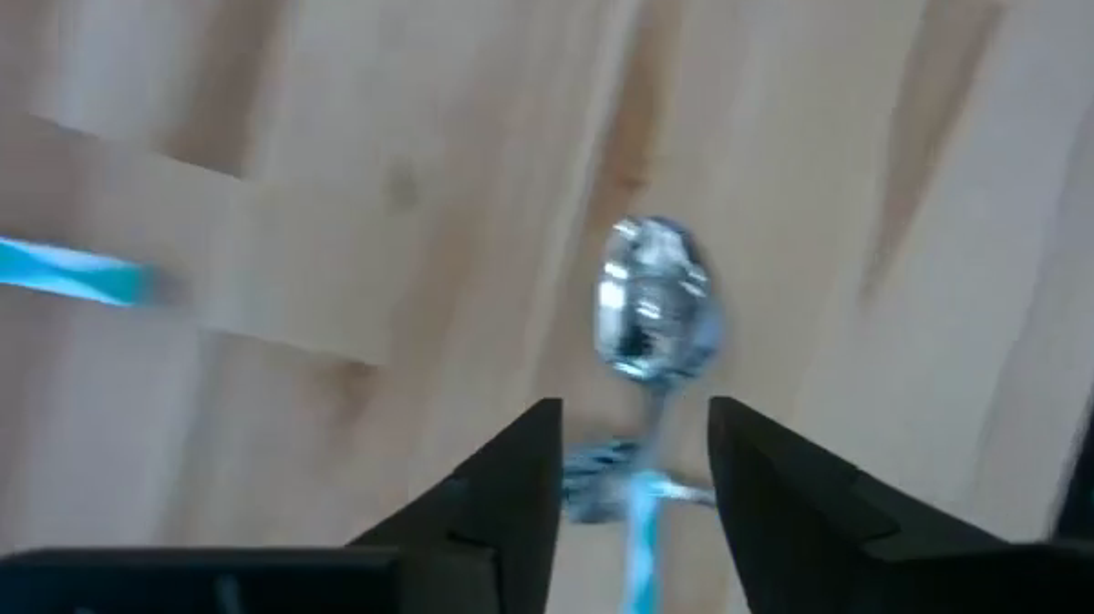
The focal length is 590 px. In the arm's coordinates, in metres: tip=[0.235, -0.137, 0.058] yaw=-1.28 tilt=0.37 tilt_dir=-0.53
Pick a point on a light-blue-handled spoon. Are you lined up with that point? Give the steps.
Light-blue-handled spoon: at (651, 356)
Where the gripper would land: (558, 366)
Error right in the picture ≈ 0.030 m
Error up in the picture ≈ 0.002 m
Picture right, in the arm's axes = (cos(yaw), sin(yaw)) = (cos(-1.28), sin(-1.28)) = (0.287, -0.958)
Picture up, in the arm's axes = (-sin(yaw), cos(yaw)) = (0.958, 0.287)
Move = error right * picture right + error up * picture up = 0.030 * (0.287, -0.958) + 0.002 * (0.958, 0.287) = (0.011, -0.028) m
Goal = tip + move = (0.235, -0.137) + (0.011, -0.028) = (0.246, -0.165) m
Distance to move = sqrt(0.011^2 + (-0.028)^2) = 0.030 m
Lined up (within 0.02 m)? 0.030 >= 0.02, so no
